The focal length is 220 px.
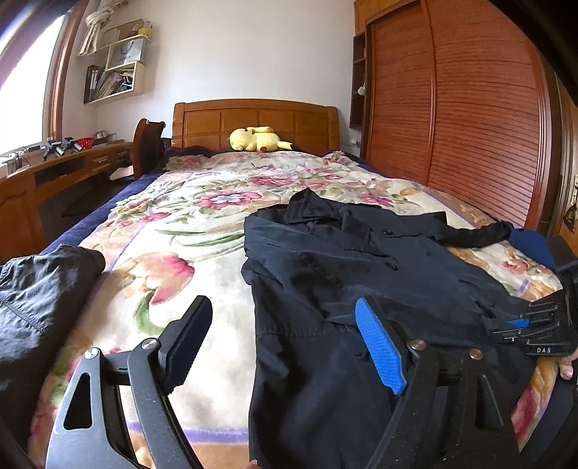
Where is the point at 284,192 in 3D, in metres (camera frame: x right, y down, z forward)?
(0.002, -0.177, 0.778)

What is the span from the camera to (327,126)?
178.5 cm

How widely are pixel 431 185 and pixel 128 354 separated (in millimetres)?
1347

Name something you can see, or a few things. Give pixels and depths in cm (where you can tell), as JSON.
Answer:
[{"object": "slatted wooden wardrobe", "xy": [469, 126]}, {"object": "dark navy coat", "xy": [361, 274], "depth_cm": 30.6}, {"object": "wooden desk", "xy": [72, 166]}, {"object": "yellow plush toy", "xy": [256, 139], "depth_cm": 151.8}]

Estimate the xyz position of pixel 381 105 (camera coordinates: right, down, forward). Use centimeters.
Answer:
(73.1, -102.0, 131.8)

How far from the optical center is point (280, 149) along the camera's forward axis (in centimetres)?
157.6

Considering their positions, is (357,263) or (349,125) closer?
(357,263)

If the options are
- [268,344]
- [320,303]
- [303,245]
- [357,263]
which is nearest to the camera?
[268,344]

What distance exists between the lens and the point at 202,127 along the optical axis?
1.555 m

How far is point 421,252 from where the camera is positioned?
404 millimetres

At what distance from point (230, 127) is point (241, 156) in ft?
1.300

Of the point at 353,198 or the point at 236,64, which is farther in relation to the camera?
the point at 236,64

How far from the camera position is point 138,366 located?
5.5 cm

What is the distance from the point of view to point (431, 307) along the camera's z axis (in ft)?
0.815

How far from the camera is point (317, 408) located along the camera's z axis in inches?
5.44

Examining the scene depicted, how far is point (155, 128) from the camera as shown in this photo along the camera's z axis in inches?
42.26

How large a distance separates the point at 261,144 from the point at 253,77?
2.361ft

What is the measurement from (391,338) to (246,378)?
155mm
